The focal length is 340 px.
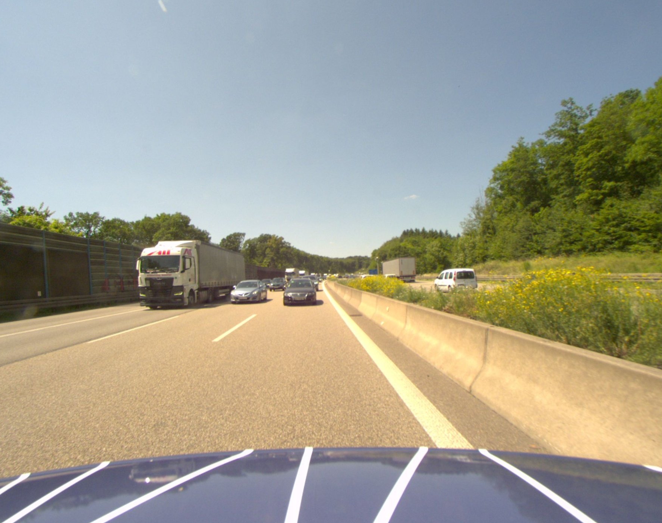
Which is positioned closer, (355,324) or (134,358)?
(134,358)

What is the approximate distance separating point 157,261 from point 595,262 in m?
37.2

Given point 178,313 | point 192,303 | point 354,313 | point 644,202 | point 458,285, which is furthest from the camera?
point 644,202

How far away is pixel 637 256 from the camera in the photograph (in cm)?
2974

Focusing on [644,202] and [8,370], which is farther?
[644,202]

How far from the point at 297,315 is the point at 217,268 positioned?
12.3 meters

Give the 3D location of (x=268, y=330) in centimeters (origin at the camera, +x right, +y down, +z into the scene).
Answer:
(-202, 217, 1040)

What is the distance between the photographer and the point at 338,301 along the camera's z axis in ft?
70.3

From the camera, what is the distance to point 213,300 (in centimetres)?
2311

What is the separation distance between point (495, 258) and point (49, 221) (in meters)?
56.8

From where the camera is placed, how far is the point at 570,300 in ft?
12.3

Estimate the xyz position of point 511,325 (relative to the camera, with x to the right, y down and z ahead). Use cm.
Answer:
(218, 80, 429)

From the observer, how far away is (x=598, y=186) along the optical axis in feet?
126

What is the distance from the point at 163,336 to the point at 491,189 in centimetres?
6788

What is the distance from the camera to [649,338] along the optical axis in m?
3.27

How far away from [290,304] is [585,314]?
15.3 meters

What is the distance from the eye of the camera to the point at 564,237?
1561 inches

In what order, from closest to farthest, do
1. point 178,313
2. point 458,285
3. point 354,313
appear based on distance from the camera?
point 354,313 → point 178,313 → point 458,285

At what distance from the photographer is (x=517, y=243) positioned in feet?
156

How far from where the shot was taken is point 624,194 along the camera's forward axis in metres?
36.6

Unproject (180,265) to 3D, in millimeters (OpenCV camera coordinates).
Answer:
(-8211, 263, 17835)

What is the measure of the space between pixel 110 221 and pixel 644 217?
267ft

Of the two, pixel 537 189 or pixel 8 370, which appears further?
pixel 537 189
